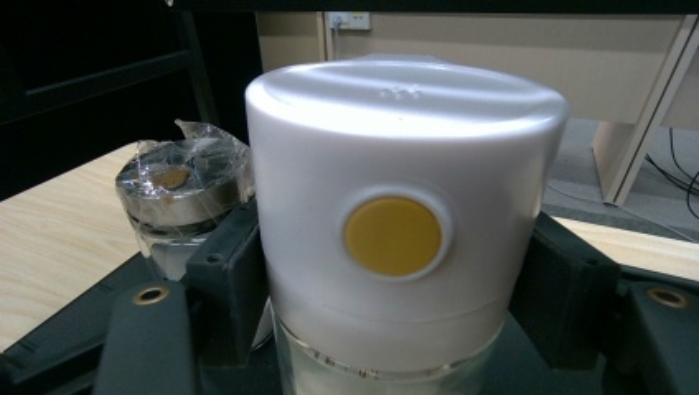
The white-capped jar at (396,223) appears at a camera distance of 1.9 inches.
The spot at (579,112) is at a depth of 49.6 inches.
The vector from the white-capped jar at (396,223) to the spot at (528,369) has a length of 7.1 inches.
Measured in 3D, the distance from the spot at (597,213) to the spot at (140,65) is 61.5 inches.
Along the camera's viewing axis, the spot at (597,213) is 53.2 inches out.
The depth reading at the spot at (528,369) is 7.2 inches.
